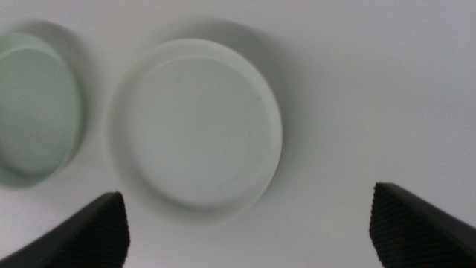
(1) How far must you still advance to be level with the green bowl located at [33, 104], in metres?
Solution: About 0.287 m, forward only.
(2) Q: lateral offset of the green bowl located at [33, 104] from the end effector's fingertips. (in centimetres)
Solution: Maybe 25.0 cm to the left.
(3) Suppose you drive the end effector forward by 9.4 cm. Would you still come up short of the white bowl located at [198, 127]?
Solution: yep
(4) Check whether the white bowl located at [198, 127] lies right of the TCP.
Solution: nope
